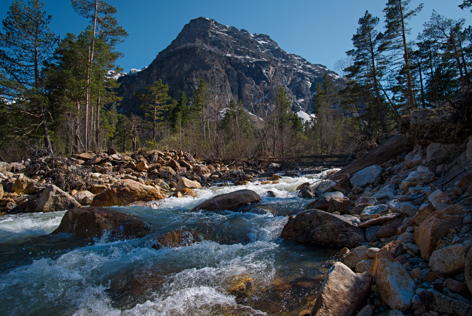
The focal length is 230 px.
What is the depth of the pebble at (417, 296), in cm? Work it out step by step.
Endpoints: (419, 288), (417, 305)
Physical span ≈ 13.2 cm
Span in pixels = sqrt((419 - 417)^2 + (305 - 288)^2) = 17 px
Depth = focal length * physical span / span in pixels = 230 * 13.2 / 17 = 178.6 cm
